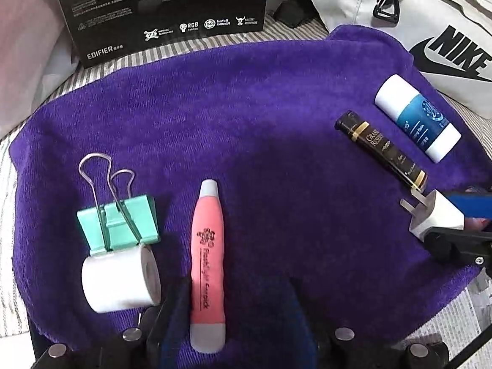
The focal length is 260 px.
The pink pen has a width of 1.5 centimetres.
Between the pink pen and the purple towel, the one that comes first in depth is the pink pen.
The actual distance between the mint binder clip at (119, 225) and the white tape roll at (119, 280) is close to 3.5 centimetres.
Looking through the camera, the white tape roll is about 10.1 centimetres away.
